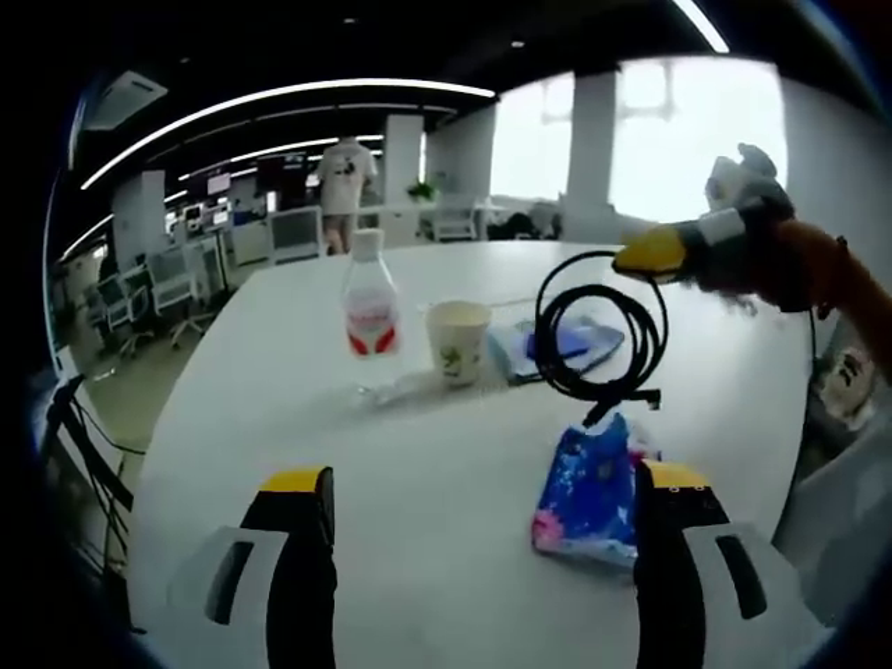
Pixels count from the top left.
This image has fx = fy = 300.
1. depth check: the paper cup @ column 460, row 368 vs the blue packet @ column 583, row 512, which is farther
The more distant is the paper cup.
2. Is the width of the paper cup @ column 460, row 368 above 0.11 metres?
no
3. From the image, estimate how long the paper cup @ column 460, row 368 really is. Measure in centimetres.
My estimate is 9.9 centimetres.
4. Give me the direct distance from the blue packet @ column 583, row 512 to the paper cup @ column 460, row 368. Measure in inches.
Close to 7.7 inches.
